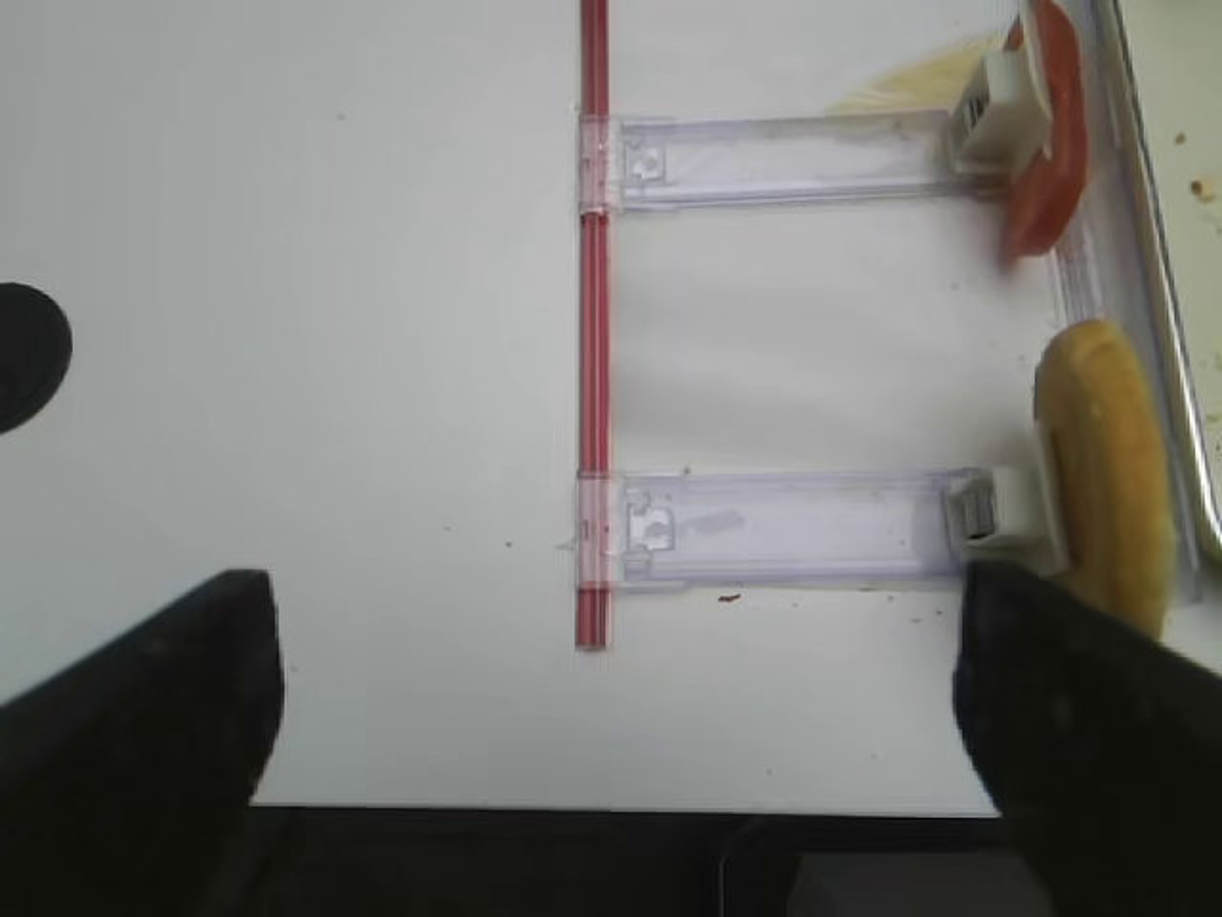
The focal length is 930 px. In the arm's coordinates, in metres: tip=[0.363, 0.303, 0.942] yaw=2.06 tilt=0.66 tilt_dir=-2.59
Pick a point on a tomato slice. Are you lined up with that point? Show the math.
Tomato slice: pixel (1049, 134)
Spot straight below the gripper: (645, 662)
Gap right in the image ≈ 0.129 m
Gap up in the image ≈ 0.156 m
Image right, in the arm's axes = (cos(yaw), sin(yaw)) = (cos(2.06), sin(2.06)) = (-0.470, 0.883)
Image up, in the arm's axes = (-sin(yaw), cos(yaw)) = (-0.883, -0.470)
Move = gap right × image right + gap up × image up = 0.129 × (-0.470, 0.883) + 0.156 × (-0.883, -0.470) = (-0.198, 0.041) m
Goal = tip + move = (0.363, 0.303) + (-0.198, 0.041) = (0.165, 0.344) m
Length of the move = √((-0.198)² + 0.041²) = 0.202 m
Lined up (within 0.02 m)? 0.202 ≥ 0.02, so no
